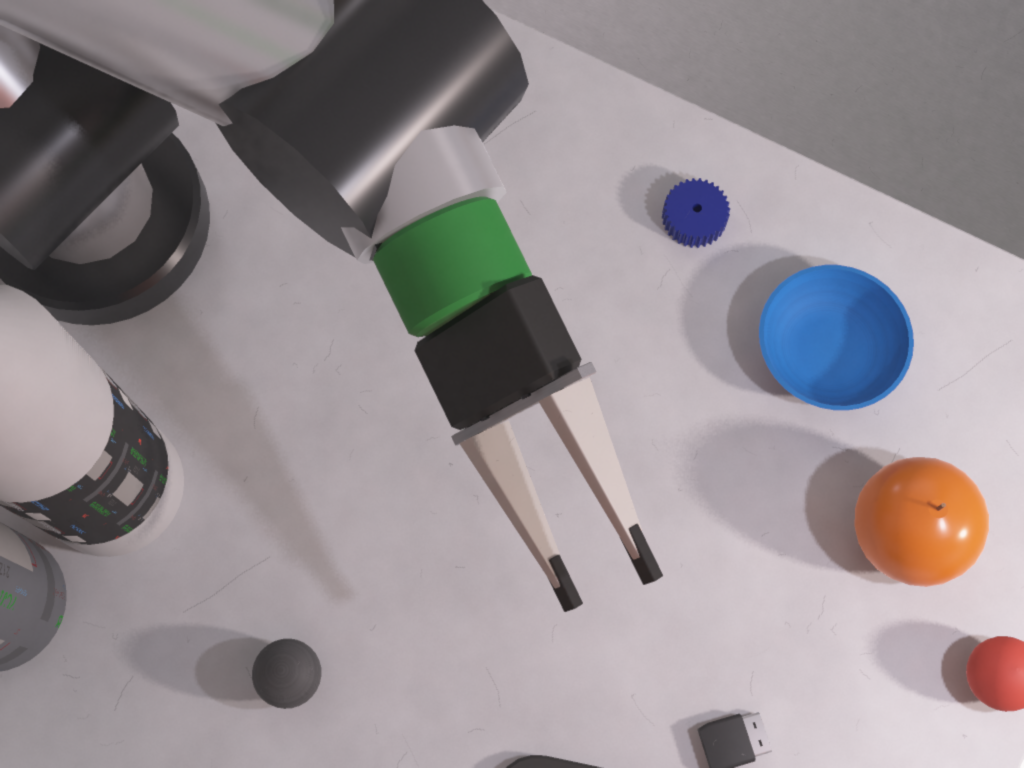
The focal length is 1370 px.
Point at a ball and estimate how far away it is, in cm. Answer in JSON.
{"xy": [286, 673], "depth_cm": 77.3}
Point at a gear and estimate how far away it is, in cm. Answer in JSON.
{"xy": [695, 213], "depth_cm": 88.2}
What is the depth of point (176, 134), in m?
0.918
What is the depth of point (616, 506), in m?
0.654
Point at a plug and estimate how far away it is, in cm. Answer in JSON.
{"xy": [734, 740], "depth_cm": 79.1}
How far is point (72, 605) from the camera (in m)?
0.825
